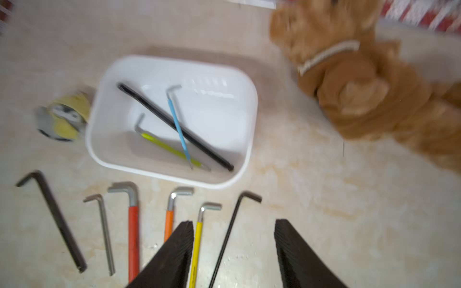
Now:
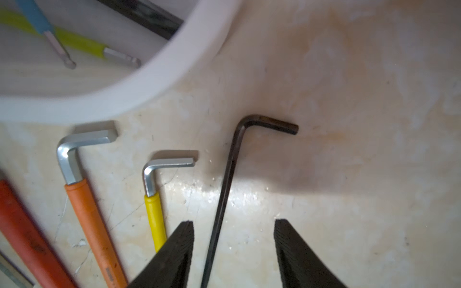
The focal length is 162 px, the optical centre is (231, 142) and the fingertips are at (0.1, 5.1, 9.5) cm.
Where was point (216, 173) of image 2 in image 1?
[228, 216]
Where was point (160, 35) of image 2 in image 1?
[223, 166]
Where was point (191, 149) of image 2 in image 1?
[220, 203]
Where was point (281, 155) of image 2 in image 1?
[255, 211]
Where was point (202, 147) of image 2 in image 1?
[224, 203]
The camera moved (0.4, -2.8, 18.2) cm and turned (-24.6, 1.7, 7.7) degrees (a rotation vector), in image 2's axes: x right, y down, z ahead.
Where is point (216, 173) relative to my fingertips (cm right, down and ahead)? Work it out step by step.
Same point in image 1: (228, 216)
Lens distortion: small, but non-square pixels can throw off triangulation
Estimated depth ~ 11.4 cm
Right of the camera = (x - centre x) * depth / focal length = (216 - 231) * 11.4 / 162 = -1.1 cm
Down from the camera = (y - centre y) * depth / focal length = (173 - 142) * 11.4 / 162 = 2.2 cm
Offset = (right, down, depth) - fingertips = (-1.1, 2.2, 11.4) - (0.1, 5.1, 9.5) = (-1.2, -2.9, 1.9) cm
Between the fingers? no
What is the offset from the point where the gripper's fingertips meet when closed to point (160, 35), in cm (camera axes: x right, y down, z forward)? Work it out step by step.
Same point in image 1: (223, 166)
Lens distortion: small, but non-square pixels can throw off triangulation
Estimated depth ~ 9.2 cm
Right of the camera ~ -4.0 cm
Down from the camera ~ -5.6 cm
Offset = (right, down, depth) - fingertips = (-4.0, -5.6, 9.2) - (0.1, 5.1, 9.5) = (-4.1, -10.7, -0.3) cm
Between the fingers? no
